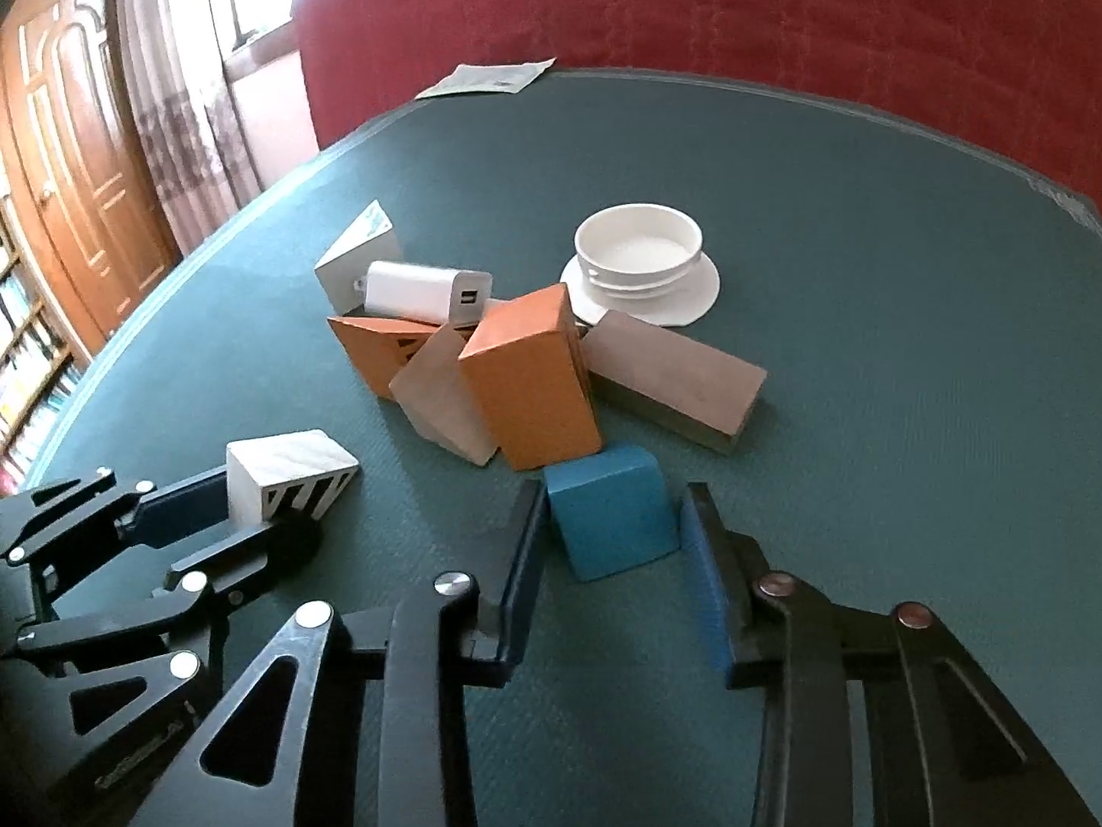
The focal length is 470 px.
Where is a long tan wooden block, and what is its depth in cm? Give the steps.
Position in the image: (679, 382)
Edge pixels: (649, 418), (684, 336)
Apparent span = sqrt((684 - 649)**2 + (418 - 336)**2) = 89 px
Real span ~ 3.0 cm
Depth = focal length * real span / apparent span = 470 * 3.0 / 89 = 15.8 cm
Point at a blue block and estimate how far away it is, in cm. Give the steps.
Position in the image: (611, 510)
Edge pixels: (595, 454), (630, 567)
Apparent span = sqrt((630 - 595)**2 + (567 - 454)**2) = 118 px
Real span ~ 3.3 cm
Depth = focal length * real span / apparent span = 470 * 3.3 / 118 = 13.1 cm
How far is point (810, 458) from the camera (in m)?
0.139
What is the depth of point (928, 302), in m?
0.184
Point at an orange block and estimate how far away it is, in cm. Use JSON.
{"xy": [378, 348], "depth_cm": 13.6}
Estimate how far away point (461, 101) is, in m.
0.416
